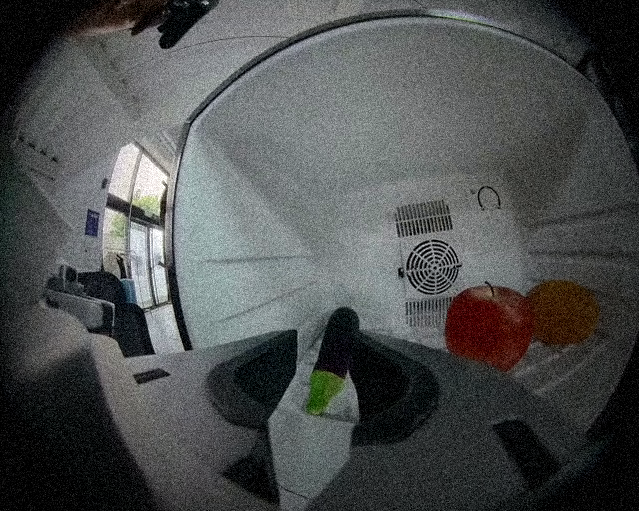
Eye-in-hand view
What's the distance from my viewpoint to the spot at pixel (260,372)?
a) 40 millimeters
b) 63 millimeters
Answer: b)
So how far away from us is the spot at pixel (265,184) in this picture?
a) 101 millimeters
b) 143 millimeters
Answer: b)
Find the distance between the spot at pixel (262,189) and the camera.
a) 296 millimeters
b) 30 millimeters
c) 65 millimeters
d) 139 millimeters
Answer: d)
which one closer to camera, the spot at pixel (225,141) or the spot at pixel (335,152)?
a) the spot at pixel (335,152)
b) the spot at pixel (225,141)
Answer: b)
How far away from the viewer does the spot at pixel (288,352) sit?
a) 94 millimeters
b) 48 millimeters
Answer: a)
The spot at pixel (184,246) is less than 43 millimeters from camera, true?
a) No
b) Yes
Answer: a)
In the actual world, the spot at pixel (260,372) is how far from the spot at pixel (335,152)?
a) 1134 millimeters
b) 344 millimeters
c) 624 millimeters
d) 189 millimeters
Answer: d)
